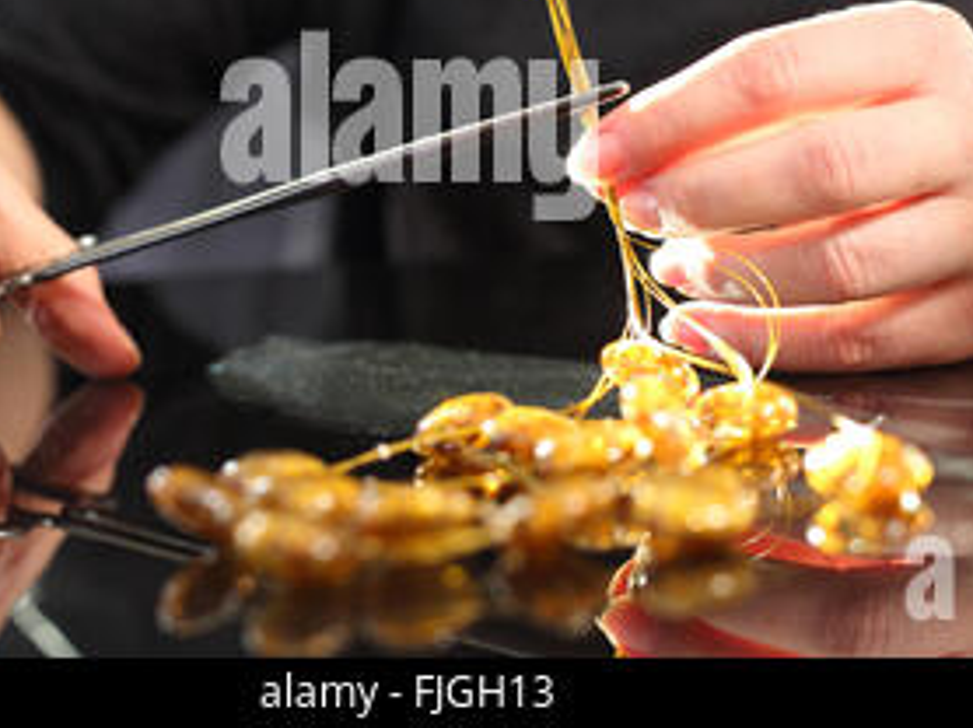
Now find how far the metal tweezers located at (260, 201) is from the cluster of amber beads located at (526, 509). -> 116 mm
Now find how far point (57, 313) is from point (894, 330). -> 181 mm
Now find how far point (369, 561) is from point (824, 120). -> 150 mm
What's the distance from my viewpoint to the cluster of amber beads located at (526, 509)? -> 369 mm
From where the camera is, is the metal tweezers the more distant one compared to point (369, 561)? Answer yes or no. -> yes
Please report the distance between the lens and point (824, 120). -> 464 mm
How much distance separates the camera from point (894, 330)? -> 492 mm
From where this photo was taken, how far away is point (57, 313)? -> 525 mm
